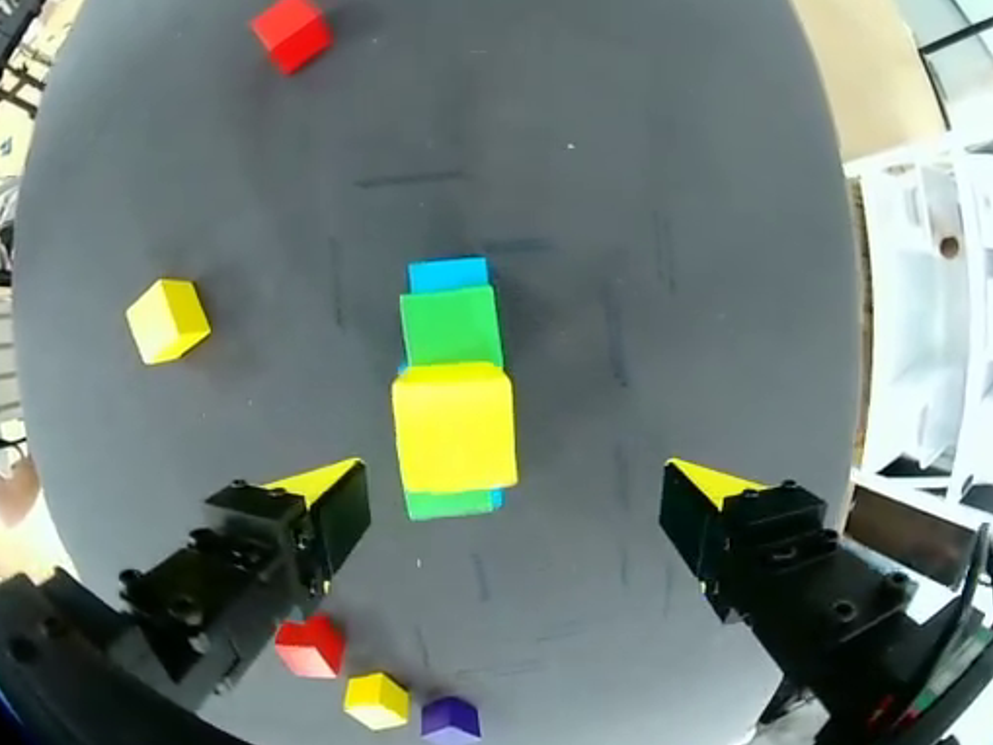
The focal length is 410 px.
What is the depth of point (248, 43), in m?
0.156
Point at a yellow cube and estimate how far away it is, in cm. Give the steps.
Location: (453, 408)
Edge pixels: (396, 431), (513, 424)
Size in pixels = √((513 − 396)² + (431 − 424)²) = 117 px
True size ≈ 3.0 cm
Distance = focal length × true size / size in pixels = 410 × 3.0 / 117 = 10.5 cm
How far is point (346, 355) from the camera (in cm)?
17.8
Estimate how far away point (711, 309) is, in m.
0.210
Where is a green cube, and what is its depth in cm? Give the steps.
Location: (449, 324)
Edge pixels: (405, 335), (498, 324)
Size in pixels = √((498 − 405)² + (335 − 324)²) = 94 px
True size ≈ 3.0 cm
Distance = focal length × true size / size in pixels = 410 × 3.0 / 94 = 13.1 cm
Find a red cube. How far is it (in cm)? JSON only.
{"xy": [293, 32], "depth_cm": 13.8}
